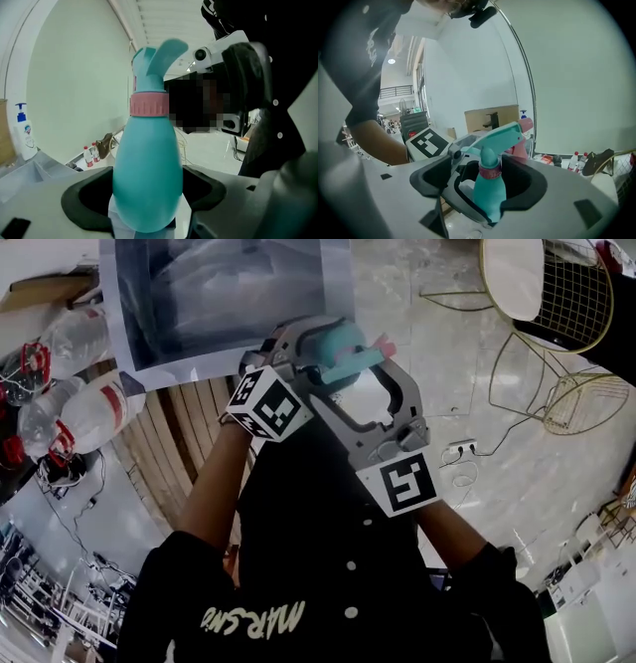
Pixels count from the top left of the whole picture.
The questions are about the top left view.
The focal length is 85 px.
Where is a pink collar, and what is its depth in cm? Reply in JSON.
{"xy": [149, 104], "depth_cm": 7.5}
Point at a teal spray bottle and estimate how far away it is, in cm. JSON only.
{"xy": [148, 172], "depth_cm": 7.0}
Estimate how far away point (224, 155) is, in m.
1.621
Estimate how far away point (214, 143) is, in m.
2.247
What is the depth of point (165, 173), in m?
0.072
